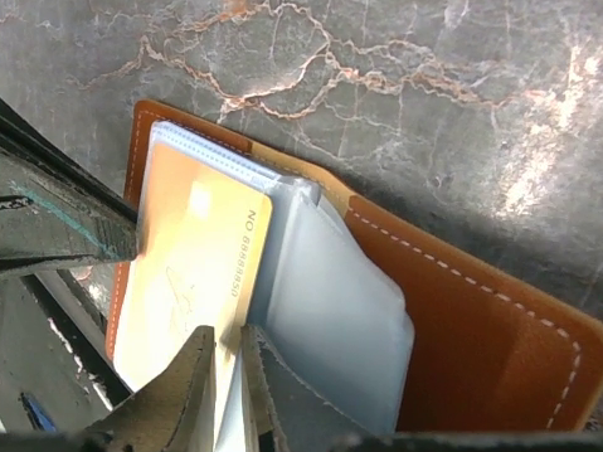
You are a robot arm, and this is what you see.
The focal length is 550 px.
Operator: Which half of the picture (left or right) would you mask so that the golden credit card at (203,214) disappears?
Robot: Left
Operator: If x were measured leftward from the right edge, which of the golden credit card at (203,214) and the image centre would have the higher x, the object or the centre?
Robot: The object
